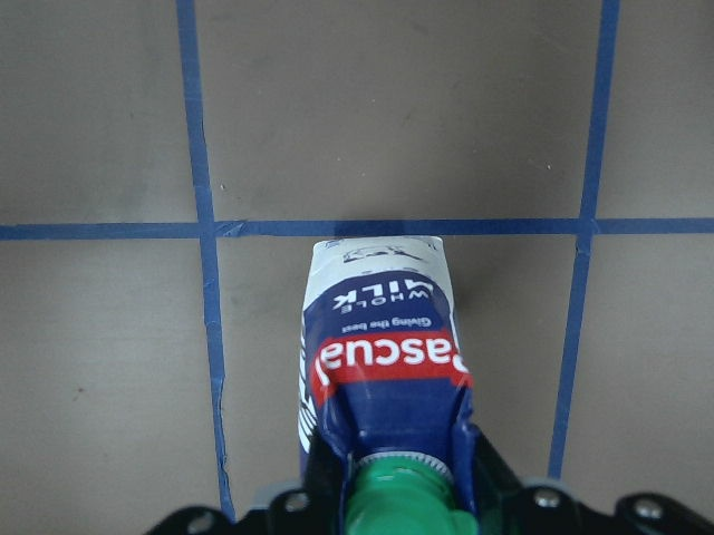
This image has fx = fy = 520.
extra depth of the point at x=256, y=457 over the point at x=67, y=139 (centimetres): 6.4
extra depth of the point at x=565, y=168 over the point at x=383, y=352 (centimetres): 17.0
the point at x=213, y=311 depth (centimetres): 33.4
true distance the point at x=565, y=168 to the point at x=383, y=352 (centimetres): 22.3
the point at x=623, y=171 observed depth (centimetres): 31.6
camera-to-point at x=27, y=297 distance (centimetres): 32.8
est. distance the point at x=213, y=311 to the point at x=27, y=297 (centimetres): 11.8
